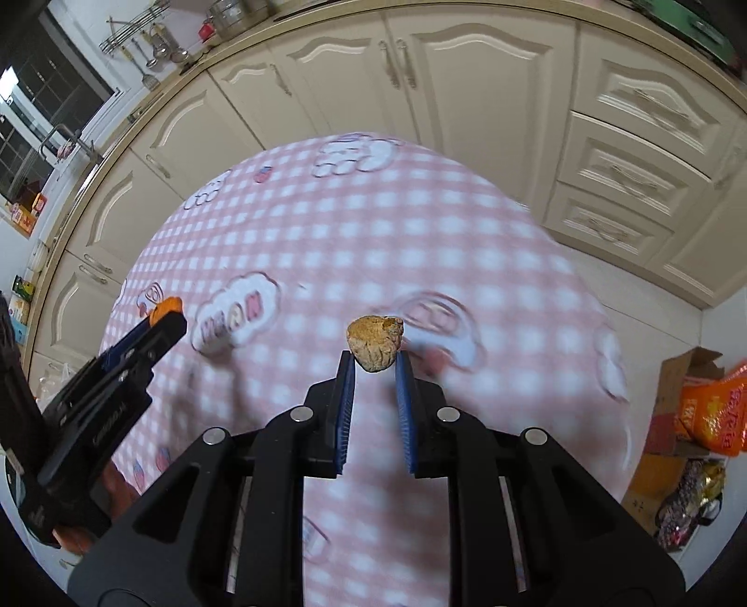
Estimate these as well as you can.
<question>Tell me how wide the brownish dried peel at [374, 338] is. (Unit: meters)</question>
<answer>0.023 metres</answer>
<question>How far away from the viewer does the brownish dried peel at [374, 338] sit in meters?</question>
<answer>0.121 metres</answer>
